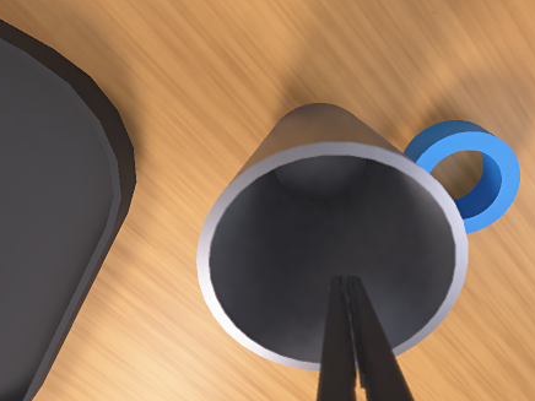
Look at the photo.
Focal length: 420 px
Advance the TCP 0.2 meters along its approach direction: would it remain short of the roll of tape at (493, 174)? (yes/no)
No.
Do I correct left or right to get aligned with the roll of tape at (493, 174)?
Right.
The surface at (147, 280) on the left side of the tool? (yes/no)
Yes.
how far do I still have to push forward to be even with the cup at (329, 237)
Roughly 2.4 inches.
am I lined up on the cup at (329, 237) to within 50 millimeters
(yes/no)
Yes.
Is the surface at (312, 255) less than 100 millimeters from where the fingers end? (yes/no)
Yes.
